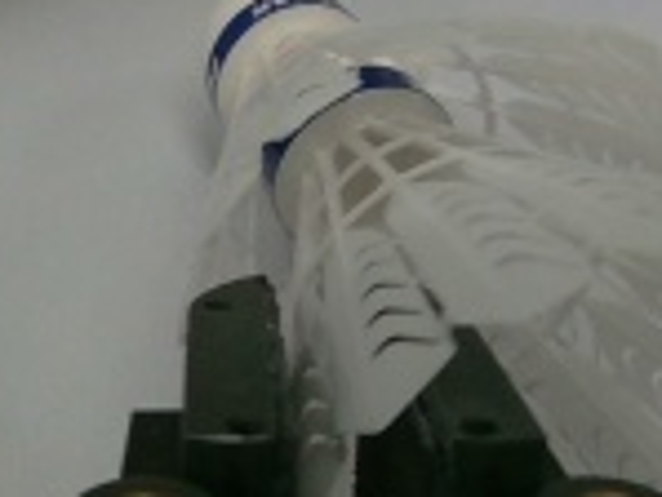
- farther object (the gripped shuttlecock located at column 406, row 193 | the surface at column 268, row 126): The surface at column 268, row 126.
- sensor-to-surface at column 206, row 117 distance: 16.8 centimeters.
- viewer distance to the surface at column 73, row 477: 12.6 centimeters.
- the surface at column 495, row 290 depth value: 8.2 centimeters.
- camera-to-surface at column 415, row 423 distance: 7.6 centimeters.
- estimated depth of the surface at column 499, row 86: 11.3 centimeters.
